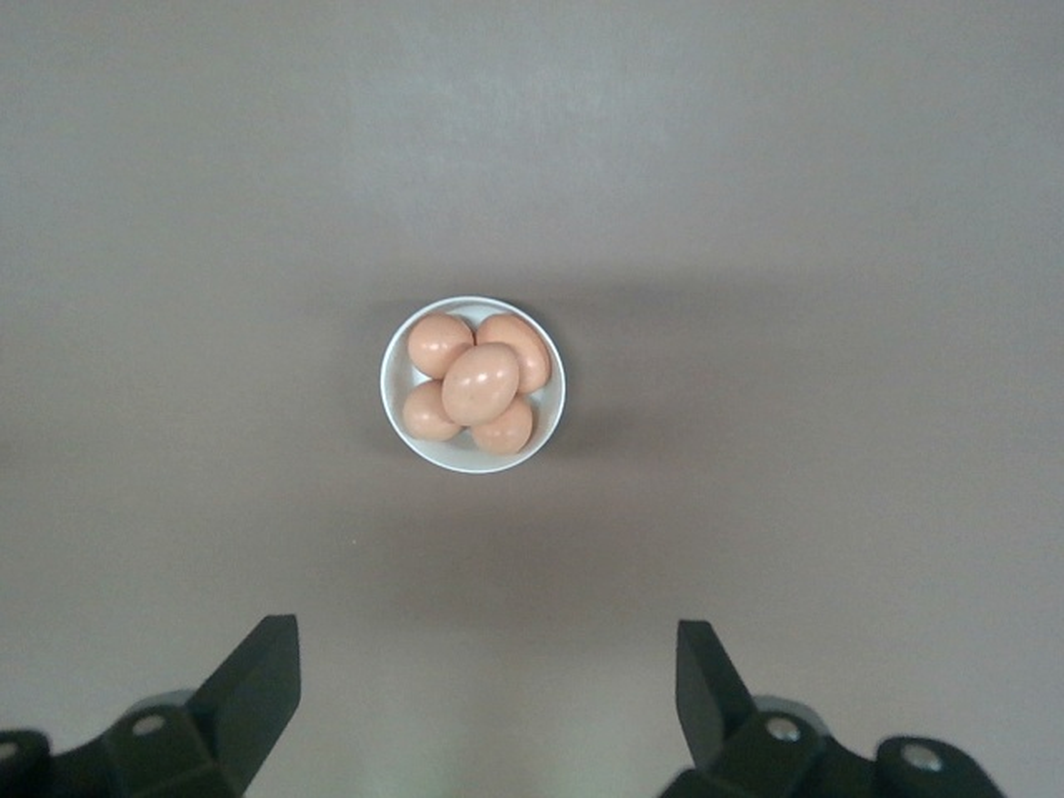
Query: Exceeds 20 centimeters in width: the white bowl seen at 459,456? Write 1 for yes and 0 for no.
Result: 0
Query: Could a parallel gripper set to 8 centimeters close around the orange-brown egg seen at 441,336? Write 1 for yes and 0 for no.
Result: 1
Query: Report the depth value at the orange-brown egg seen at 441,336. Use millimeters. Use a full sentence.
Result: Seen from the camera, the orange-brown egg seen at 441,336 lies at a depth of 402 millimeters.
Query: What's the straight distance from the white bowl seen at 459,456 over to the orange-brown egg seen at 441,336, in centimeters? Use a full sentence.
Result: The direct distance between the white bowl seen at 459,456 and the orange-brown egg seen at 441,336 works out to 8.6 centimeters.
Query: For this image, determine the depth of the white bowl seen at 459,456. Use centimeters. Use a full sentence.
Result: Relative to the camera, the white bowl seen at 459,456 sits at a depth of 43.8 centimeters.
